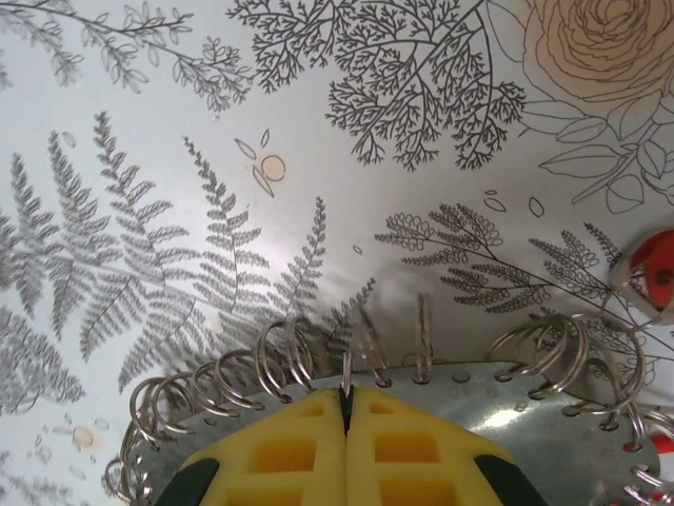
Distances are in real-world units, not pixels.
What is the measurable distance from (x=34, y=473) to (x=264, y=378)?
0.141 metres

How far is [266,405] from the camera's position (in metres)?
0.128

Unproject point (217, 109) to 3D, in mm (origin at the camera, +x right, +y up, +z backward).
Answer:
(-35, 41, -116)

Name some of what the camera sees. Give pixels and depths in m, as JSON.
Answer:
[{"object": "red key", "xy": [655, 276], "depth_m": 0.105}]

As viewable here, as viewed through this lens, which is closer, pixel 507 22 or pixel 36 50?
pixel 507 22

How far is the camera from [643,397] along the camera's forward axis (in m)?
0.116

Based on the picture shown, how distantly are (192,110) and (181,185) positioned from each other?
22 millimetres

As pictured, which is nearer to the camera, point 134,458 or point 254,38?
point 254,38

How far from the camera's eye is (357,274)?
123mm

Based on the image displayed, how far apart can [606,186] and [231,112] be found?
10.1 cm

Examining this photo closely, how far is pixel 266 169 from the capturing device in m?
0.118

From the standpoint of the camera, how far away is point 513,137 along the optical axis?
0.337 feet

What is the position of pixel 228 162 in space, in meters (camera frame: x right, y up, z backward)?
(-0.033, 0.026, -0.120)

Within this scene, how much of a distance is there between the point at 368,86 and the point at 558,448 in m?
0.112

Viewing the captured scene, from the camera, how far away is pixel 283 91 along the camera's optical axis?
0.363 feet

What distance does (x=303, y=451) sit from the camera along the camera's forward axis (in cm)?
7.1

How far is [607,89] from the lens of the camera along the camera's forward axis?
0.095 meters

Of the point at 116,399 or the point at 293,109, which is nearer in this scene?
the point at 293,109
